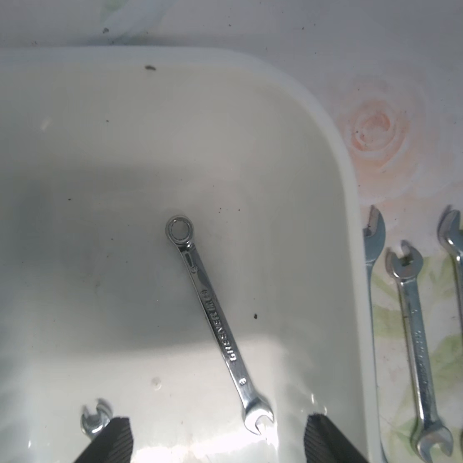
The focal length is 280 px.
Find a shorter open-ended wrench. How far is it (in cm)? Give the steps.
Position in the image: (430, 433)
Edge pixels: (401, 258), (432, 446)
Size in pixels = √((432 - 401)² + (446 - 258)²) = 191 px
Real size ≈ 10.9 cm
Distance from the camera = focal length × real size / size in pixels = 280 × 10.9 / 191 = 16.0 cm
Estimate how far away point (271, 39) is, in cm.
15.9
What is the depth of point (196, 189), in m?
0.153
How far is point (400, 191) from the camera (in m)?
0.168
